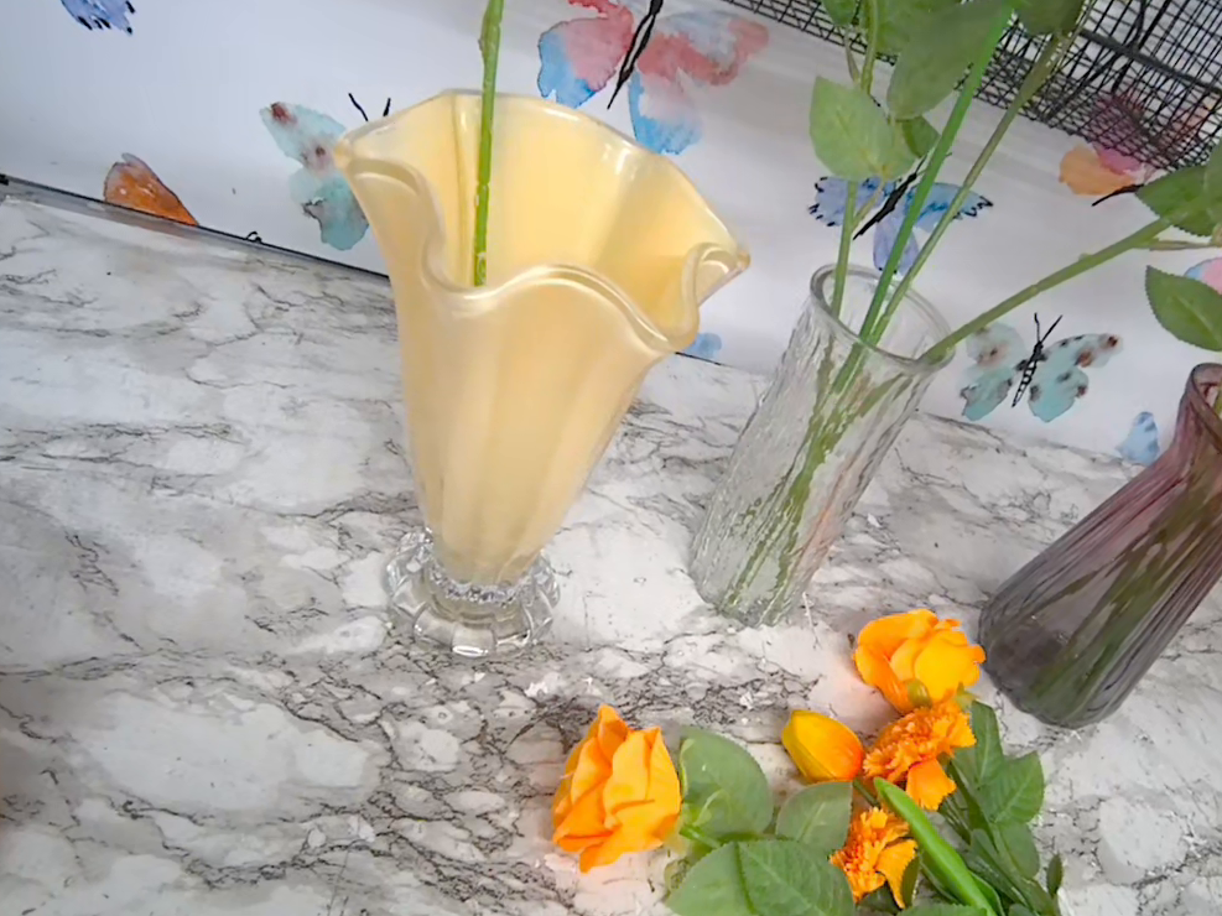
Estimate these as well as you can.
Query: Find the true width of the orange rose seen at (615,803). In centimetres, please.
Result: 5.5
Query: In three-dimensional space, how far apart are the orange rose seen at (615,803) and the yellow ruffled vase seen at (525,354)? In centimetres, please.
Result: 18.3
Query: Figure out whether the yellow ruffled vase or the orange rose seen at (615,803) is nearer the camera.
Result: yellow ruffled vase
